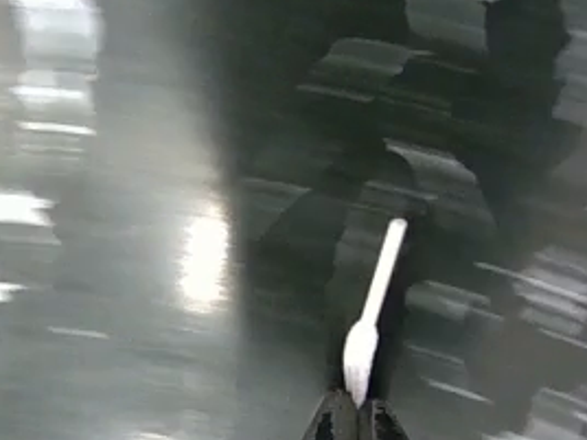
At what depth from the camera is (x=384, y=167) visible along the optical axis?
133mm

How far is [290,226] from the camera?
0.452ft

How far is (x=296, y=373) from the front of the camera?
150 millimetres

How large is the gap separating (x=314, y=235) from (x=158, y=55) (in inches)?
1.41

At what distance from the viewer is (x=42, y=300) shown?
0.146 meters

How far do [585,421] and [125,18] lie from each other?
104 millimetres

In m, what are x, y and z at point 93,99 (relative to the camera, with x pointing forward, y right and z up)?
(0.131, -0.029, 0.017)

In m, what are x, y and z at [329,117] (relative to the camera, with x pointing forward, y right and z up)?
(0.130, 0.006, 0.015)

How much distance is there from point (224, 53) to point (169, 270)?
37 mm

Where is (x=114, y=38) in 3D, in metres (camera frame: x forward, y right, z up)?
(0.127, -0.025, 0.025)

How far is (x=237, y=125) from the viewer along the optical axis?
0.430 feet

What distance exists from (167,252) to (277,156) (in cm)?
2.5

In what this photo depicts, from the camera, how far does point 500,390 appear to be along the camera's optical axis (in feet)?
0.489

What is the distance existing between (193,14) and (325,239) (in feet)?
0.129

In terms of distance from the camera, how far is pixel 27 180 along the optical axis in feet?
0.449

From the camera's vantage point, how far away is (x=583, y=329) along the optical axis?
0.143 metres

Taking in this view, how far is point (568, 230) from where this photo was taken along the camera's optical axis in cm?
13.5
